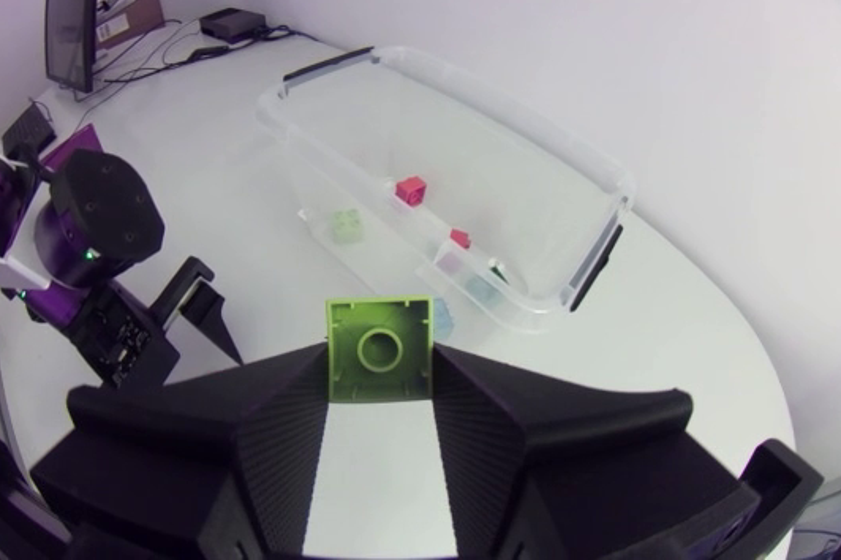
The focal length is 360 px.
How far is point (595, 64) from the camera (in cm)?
39.6
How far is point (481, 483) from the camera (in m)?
0.056
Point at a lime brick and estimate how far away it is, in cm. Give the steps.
Location: (380, 342)
Endpoints: (378, 299), (382, 400)
Size in the image = √((382 − 378)² + (400 − 299)²) = 101 px
Real size ≈ 2.9 cm
Distance = focal length × real size / size in the image = 360 × 2.9 / 101 = 10.3 cm
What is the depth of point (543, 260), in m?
0.350
